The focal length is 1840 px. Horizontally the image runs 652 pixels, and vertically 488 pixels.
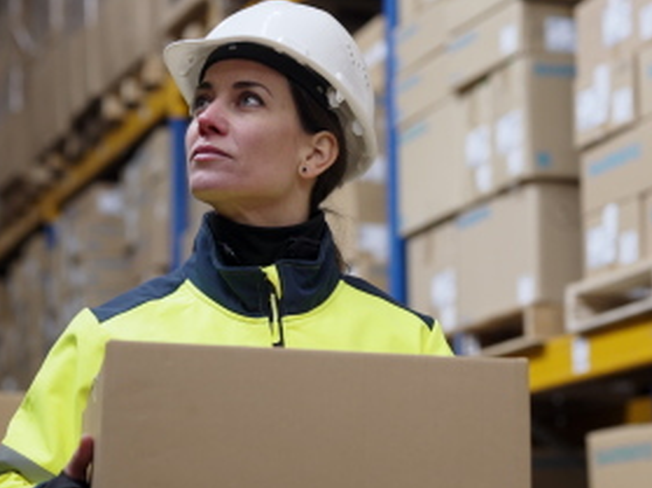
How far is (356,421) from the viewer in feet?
7.33

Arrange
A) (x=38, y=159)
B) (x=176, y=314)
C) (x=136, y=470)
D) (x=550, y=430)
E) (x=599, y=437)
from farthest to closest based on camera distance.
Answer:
1. (x=38, y=159)
2. (x=550, y=430)
3. (x=599, y=437)
4. (x=176, y=314)
5. (x=136, y=470)

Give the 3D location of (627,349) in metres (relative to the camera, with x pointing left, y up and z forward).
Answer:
(-0.87, -0.30, 5.28)

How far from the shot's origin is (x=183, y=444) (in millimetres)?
2166

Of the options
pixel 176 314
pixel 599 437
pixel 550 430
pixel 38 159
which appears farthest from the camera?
pixel 38 159

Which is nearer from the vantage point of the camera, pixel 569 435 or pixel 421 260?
pixel 421 260

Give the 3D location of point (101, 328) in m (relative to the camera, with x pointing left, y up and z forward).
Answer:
(0.30, -0.11, 2.48)

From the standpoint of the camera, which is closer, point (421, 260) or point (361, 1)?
point (421, 260)

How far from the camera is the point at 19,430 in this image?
244 cm

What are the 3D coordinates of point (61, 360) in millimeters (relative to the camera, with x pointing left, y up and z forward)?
(354, -157, 2460)

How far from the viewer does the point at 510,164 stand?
5689mm

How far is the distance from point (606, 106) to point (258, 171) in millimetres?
2813

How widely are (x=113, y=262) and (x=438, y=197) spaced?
3.83 meters

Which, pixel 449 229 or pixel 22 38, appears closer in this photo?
pixel 449 229

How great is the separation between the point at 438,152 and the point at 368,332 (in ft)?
11.6

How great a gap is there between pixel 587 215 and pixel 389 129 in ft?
4.38

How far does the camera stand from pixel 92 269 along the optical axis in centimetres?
957

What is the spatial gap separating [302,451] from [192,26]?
621cm

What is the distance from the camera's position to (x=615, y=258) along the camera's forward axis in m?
5.22

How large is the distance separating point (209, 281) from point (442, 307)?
3.56 metres

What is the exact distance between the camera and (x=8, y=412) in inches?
191

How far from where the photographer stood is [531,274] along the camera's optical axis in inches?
220

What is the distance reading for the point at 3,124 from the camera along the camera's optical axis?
36.7 ft
